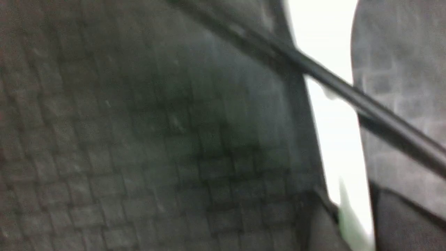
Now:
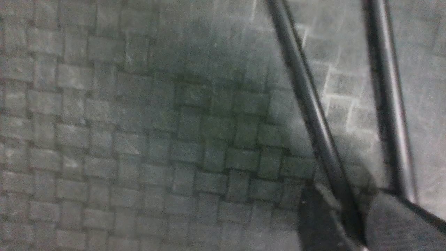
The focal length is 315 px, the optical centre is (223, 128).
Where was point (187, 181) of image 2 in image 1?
out of view
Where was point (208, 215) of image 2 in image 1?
out of view
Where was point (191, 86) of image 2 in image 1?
[229, 215]
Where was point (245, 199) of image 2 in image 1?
out of view
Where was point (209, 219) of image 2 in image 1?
out of view
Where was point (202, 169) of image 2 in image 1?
out of view
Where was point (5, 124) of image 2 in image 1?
out of view
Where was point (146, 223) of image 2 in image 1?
out of view
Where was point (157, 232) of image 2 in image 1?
out of view
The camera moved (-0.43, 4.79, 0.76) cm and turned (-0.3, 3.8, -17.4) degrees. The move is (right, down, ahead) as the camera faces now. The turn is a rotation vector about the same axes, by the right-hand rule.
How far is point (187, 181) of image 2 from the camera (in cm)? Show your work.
In image 1: out of view, so can't triangulate
Depth ≈ 12.8 cm
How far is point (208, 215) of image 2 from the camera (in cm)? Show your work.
In image 1: out of view, so can't triangulate
Depth ≈ 13.1 cm
